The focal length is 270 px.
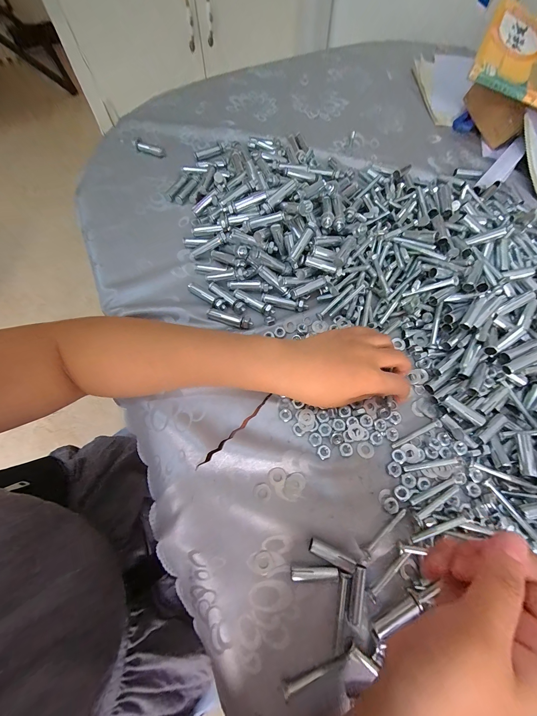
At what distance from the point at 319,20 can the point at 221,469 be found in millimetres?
1463

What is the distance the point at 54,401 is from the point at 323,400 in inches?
9.55

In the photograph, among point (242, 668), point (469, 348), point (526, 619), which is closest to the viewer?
point (526, 619)

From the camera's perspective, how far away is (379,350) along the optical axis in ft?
0.826

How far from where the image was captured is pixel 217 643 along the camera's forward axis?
21.4 cm

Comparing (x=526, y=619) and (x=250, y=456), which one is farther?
(x=250, y=456)

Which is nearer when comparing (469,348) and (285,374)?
(285,374)

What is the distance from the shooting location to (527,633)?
0.139m

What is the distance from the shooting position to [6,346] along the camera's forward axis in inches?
8.66

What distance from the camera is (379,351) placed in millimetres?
251

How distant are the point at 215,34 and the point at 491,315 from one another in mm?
1274

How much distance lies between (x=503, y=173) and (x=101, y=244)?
0.599m

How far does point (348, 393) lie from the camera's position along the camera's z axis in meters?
0.239

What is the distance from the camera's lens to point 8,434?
0.941 metres

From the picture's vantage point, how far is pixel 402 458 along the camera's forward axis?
26.2 centimetres

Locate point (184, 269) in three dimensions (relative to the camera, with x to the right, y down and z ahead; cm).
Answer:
(-10.8, -11.3, 34.3)

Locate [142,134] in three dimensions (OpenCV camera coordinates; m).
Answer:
(-0.207, -0.367, 0.439)

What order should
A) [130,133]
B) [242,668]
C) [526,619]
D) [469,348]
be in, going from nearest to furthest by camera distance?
[526,619] → [242,668] → [469,348] → [130,133]

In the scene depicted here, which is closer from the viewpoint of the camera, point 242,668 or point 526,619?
point 526,619

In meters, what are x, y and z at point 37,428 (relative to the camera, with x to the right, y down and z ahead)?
(-0.842, 0.255, 0.975)

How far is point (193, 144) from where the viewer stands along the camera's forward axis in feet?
1.446

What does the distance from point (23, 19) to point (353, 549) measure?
292.0 centimetres

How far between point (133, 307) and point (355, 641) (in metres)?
0.379
